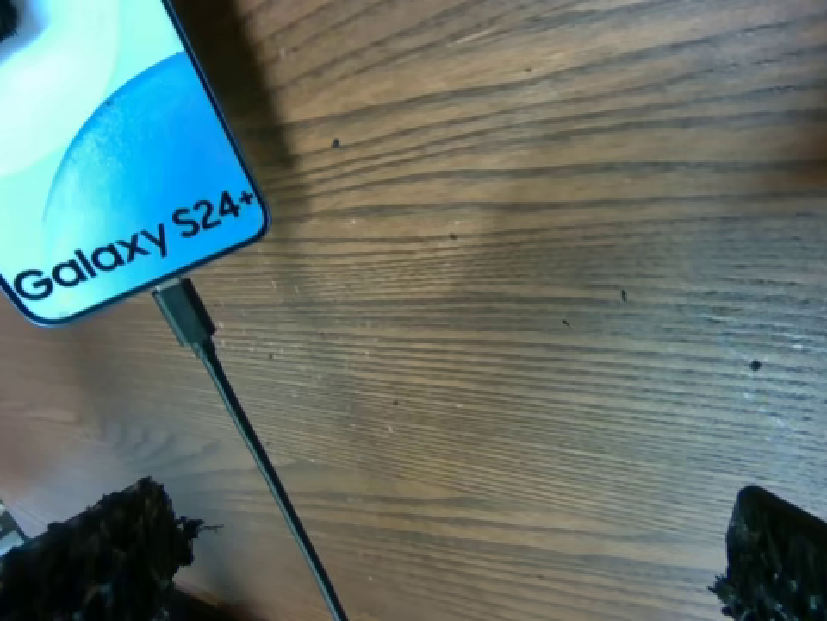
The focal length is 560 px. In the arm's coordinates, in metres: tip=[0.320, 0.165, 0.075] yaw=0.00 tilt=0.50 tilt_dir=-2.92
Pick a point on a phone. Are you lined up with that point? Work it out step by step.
Phone: at (83, 178)
Where the gripper would land: (601, 297)
Gap right in the picture ≈ -0.134 m
Gap up in the picture ≈ 0.030 m
Picture right, in the arm's axes = (cos(yaw), sin(yaw)) = (cos(0.00), sin(0.00)) = (1.000, 0.000)
Picture up, in the arm's axes = (-sin(yaw), cos(yaw)) = (0.000, 1.000)
Move = gap right * picture right + gap up * picture up = -0.134 * (1.000, 0.000) + 0.030 * (0.000, 1.000) = (-0.134, 0.030) m
Goal = tip + move = (0.320, 0.165) + (-0.134, 0.030) = (0.186, 0.195) m
Distance to move = sqrt((-0.134)^2 + 0.030^2) = 0.137 m
Lined up (within 0.02 m)? 0.137 >= 0.02, so no
